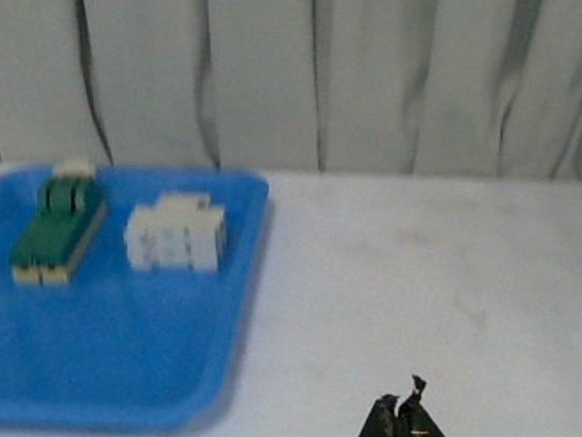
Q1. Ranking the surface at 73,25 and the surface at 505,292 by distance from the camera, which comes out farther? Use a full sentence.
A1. Of the surface at 73,25 and the surface at 505,292, the more remote from the camera is the surface at 73,25.

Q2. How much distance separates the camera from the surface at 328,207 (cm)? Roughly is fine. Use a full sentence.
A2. In this image, the depth of the surface at 328,207 is roughly 69 centimetres.

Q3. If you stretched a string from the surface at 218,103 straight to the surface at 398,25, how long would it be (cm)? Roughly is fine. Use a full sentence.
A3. A straight line from the surface at 218,103 to the surface at 398,25 would be 19 centimetres long.

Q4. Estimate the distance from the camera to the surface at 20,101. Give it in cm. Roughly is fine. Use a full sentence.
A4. Along the camera's viewing axis, the surface at 20,101 is 72 centimetres out.

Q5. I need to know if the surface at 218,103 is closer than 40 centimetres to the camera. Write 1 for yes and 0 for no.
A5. 0

